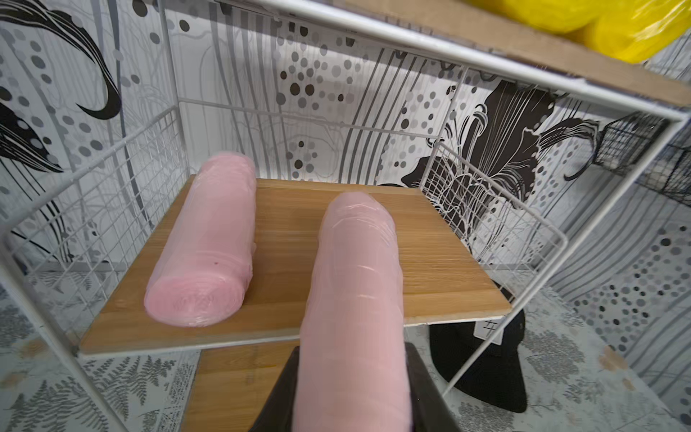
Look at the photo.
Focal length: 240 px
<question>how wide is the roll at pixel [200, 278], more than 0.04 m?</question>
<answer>Yes</answer>
